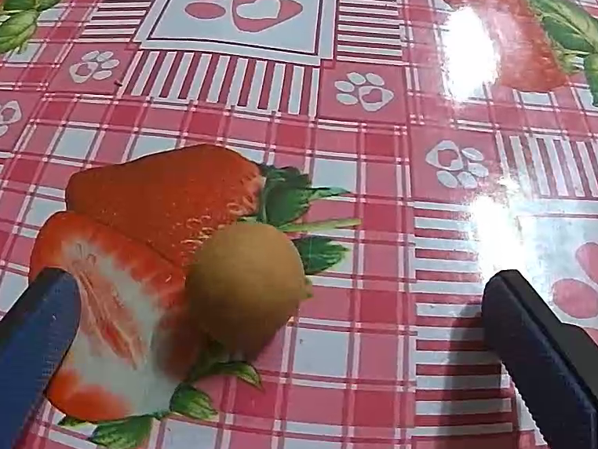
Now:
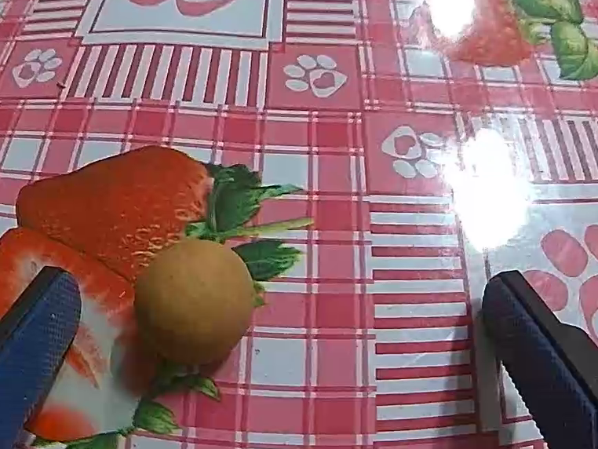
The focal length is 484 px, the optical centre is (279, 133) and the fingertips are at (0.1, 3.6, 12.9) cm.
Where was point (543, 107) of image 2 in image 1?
[577, 130]
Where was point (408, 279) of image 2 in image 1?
[449, 280]
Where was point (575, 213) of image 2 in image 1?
out of view
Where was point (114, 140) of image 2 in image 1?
[169, 137]
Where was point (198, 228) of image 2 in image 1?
[249, 222]
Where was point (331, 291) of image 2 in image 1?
[375, 288]
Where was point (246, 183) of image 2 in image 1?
[296, 183]
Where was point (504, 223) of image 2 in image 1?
[540, 234]
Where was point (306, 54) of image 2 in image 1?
[356, 71]
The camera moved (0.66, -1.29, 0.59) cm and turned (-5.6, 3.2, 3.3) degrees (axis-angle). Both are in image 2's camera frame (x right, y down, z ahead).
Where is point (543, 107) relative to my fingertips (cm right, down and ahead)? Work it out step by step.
In image 1: (577, 130)
Lens distortion: noticeable, but triangulation still works here
Corrected for the turn = (577, 130) rotated by (5.6, -3.2, -3.3) degrees = (541, 67)
Parallax in y = 67 - 107 = -40 px
Pixels from centre = 67 - 133 = -66 px
Depth = (focal length * move down - pixels from centre * move ahead) / parallax = (484 * (-1.29) - (-66) * 0.59) / (-40) = (-624.36 - (-38.94)) / (-40) = -585.42 / (-40) = 14.6 cm
Right of the camera: about 8.9 cm
Down from the camera: about -0.9 cm
Offset = (right, down, depth) - fingertips = (8.9, -0.9, 14.6) - (0.1, 3.6, 12.9) = (8.8, -4.5, 1.7) cm
If I closed now, would that point be between the fingertips? no
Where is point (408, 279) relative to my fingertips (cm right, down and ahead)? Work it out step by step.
In image 1: (449, 280)
Lens distortion: noticeable, but triangulation still works here
Corrected for the turn = (449, 280) rotated by (5.6, -3.2, -3.3) degrees = (422, 219)
Parallax in y = 219 - 279 = -60 px
Pixels from centre = 219 - 133 = 86 px
Depth = (focal length * move down - pixels from centre * move ahead) / parallax = (484 * (-1.29) - 86 * 0.59) / (-60) = (-624.36 - 50.74) / (-60) = -675.1 / (-60) = 11.3 cm
Right of the camera: about 3.2 cm
Down from the camera: about 3.6 cm
Offset = (right, down, depth) - fingertips = (3.2, 3.6, 11.3) - (0.1, 3.6, 12.9) = (3.1, 0.0, -1.6) cm
If I closed now, would that point be between the fingertips? maybe
